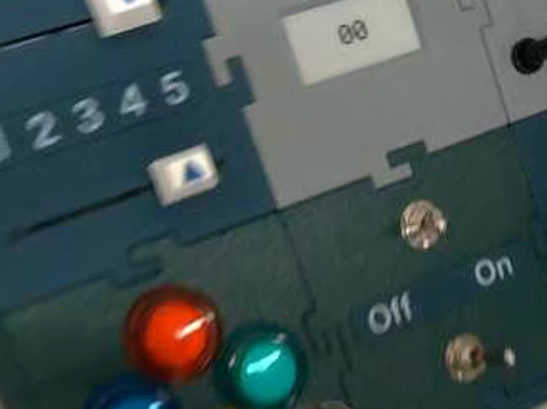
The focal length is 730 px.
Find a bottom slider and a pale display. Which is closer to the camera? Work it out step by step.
Bottom slider: pixel (186, 174), depth ≈ 23.3 cm
Pale display: pixel (353, 35), depth ≈ 26.0 cm
Comparison: 23.3 < 26.0
Answer: bottom slider
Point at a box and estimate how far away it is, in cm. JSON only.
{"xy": [402, 157], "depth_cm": 26.7}
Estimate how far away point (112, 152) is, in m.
0.24
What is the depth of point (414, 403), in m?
0.27
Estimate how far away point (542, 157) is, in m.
0.28
